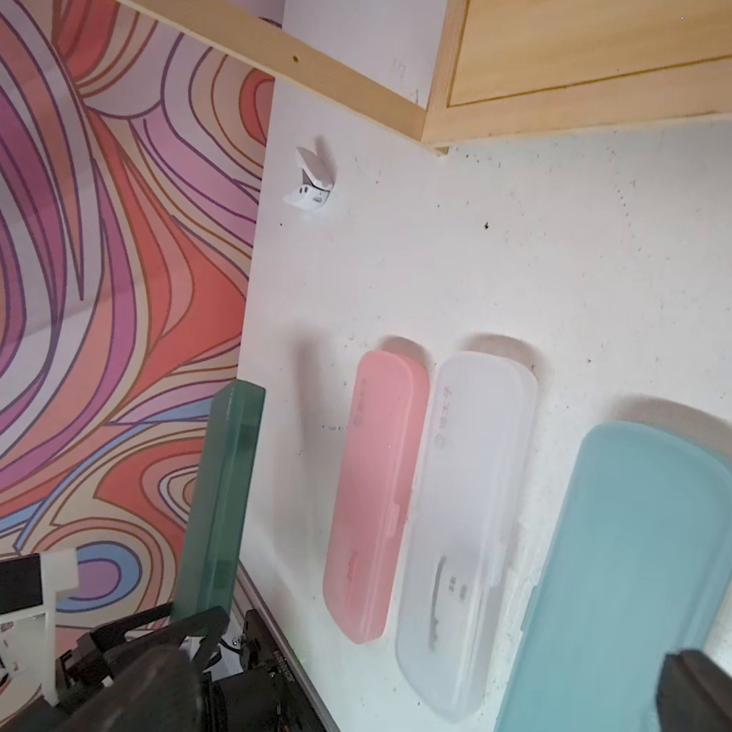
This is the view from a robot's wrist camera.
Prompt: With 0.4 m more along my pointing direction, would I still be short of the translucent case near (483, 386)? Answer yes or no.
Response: no

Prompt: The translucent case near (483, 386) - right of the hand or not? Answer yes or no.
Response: yes

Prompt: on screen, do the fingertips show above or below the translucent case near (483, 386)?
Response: below

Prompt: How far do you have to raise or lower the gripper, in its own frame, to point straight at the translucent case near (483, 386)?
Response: down by 1.3 in

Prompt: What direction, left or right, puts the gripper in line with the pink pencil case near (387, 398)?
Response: left

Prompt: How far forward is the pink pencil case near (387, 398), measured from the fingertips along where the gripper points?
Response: 10.5 in

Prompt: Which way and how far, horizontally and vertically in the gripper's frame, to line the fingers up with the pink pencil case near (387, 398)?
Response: left by 1.5 in, down by 2.9 in

